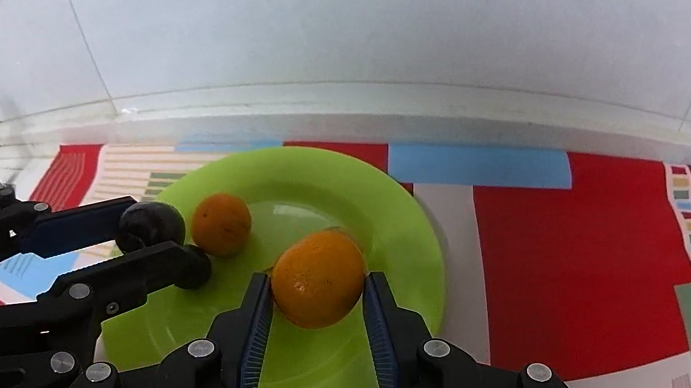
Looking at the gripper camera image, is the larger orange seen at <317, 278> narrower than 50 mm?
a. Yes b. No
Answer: a. Yes
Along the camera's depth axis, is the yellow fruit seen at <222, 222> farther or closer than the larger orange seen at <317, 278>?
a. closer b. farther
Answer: b. farther
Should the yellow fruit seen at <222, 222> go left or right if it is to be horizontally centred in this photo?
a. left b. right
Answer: b. right
